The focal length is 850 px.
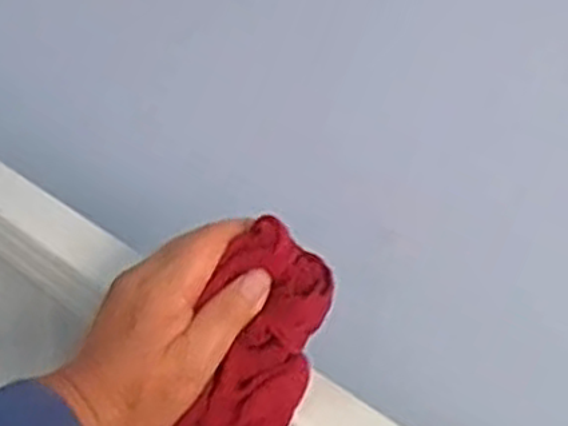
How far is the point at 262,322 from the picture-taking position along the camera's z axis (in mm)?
434

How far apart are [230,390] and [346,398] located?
6.0 cm

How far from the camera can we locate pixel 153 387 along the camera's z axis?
403mm

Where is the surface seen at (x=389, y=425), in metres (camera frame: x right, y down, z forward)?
(0.051, 0.104, 0.439)

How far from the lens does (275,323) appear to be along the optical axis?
43.0 cm

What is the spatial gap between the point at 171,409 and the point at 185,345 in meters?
0.031

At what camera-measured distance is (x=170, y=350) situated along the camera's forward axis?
0.410m

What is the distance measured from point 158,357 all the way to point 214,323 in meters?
0.033

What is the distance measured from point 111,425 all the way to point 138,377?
0.026 m

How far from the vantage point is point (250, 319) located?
1.412ft

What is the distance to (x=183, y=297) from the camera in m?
0.423

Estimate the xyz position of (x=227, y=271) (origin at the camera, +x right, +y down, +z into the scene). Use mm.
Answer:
(-29, 29, 433)

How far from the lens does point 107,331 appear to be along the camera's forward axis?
1.393 feet

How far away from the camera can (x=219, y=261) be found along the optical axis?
1.424 feet

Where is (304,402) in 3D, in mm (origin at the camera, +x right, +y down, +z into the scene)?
(9, 96, 445)

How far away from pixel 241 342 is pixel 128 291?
62mm

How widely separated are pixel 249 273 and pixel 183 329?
0.139ft

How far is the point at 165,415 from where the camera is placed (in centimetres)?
41.3
